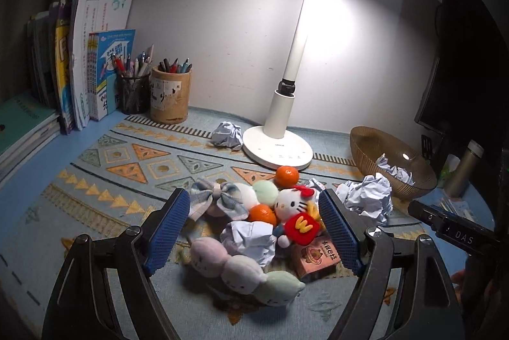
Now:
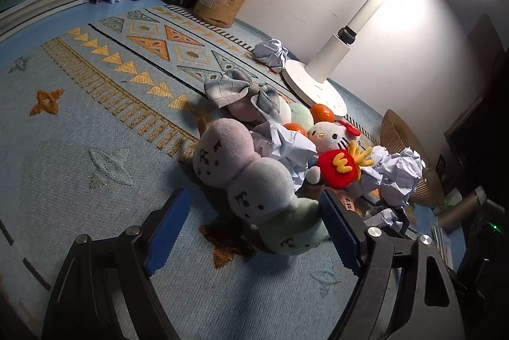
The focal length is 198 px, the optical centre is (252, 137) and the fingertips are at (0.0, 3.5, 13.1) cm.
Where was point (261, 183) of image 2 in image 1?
[235, 276]
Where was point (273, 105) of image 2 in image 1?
[235, 200]
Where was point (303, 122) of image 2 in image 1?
[268, 197]
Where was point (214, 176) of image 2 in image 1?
[208, 272]
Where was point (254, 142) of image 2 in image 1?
[225, 243]
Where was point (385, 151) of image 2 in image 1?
[349, 185]
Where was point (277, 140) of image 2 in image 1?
[238, 238]
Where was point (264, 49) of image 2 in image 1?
[220, 135]
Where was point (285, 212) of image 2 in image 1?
[260, 285]
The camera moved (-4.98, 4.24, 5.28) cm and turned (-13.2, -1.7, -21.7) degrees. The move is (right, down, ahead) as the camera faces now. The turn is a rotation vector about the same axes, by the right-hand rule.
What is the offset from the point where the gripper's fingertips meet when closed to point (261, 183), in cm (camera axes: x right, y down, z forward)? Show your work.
In image 1: (235, 276)
Lens distortion: too large to triangulate
Depth by eye ~ 11.3 cm
Right of the camera = (x - centre x) * depth / focal length = (261 - 252) * 11.3 / 198 = 0.5 cm
Down from the camera = (y - centre y) * depth / focal length = (183 - 137) * 11.3 / 198 = 2.6 cm
From the fingertips = (right, down, depth) - fingertips = (0.5, 2.6, 11.3) - (0.0, 3.5, 13.1) = (0.5, -0.9, -1.8) cm
Is that point where the fingertips would close? maybe
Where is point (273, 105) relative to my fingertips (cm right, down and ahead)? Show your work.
In image 1: (235, 200)
Lens distortion: small
Without the rotation = (235, 200) rotated by (13.2, 1.7, 21.7) degrees = (229, 144)
Shift in x = 229 - 273 = -44 px
Pixels from centre = 229 - 252 = -23 px
Depth = (focal length * move right - pixels from centre * move ahead) / shift = (198 * (-4.98) - (-23) * 5.28) / (-44) = (-986.04 - (-121.44)) / (-44) = -864.6 / (-44) = 19.7 cm
Right of the camera ~ 2.2 cm
Down from the camera ~ -3.3 cm
From the fingertips = (right, down, depth) - fingertips = (2.2, -3.3, 19.7) - (0.0, 3.5, 13.1) = (2.2, -6.8, 6.6) cm
Is that point where the fingertips would close? no
